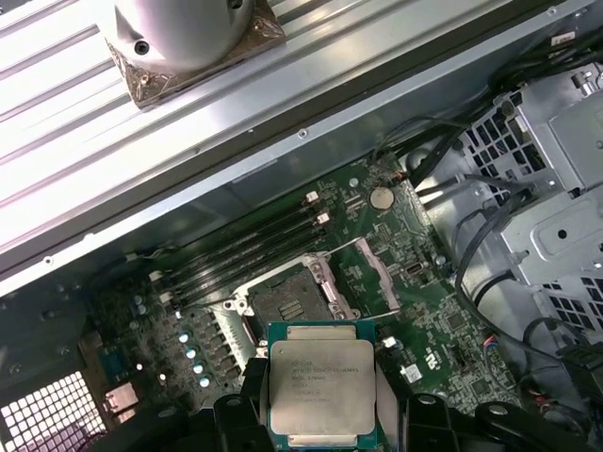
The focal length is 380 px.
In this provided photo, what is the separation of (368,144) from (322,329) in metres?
0.180

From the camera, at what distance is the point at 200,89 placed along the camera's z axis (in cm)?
36.2

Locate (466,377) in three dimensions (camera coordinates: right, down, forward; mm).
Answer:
(142, 125, 314)

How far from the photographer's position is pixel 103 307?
32.5 centimetres

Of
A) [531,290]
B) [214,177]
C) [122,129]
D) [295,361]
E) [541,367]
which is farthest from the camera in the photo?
[122,129]

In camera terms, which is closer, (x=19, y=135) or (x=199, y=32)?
(x=199, y=32)

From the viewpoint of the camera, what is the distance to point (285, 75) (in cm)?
35.9

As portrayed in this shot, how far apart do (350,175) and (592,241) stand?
180mm

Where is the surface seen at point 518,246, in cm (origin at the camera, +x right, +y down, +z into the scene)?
(14.3, 1.0, 24.2)

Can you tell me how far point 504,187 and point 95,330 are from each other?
35.4cm

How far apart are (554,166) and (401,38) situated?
0.193m

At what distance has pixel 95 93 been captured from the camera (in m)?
0.365

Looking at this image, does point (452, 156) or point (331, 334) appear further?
point (452, 156)

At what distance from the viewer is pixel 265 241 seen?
0.325m

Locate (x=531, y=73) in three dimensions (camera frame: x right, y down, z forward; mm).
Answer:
(158, -106, 251)

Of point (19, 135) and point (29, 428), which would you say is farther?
point (19, 135)

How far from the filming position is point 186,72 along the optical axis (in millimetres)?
353

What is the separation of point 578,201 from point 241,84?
293mm

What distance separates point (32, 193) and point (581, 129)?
0.459 meters

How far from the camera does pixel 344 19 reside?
1.190 feet

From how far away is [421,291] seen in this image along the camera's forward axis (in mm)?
321

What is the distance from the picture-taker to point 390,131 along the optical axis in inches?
11.41

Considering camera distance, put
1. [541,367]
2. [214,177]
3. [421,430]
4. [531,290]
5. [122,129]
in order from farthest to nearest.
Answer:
[122,129] → [531,290] → [541,367] → [214,177] → [421,430]
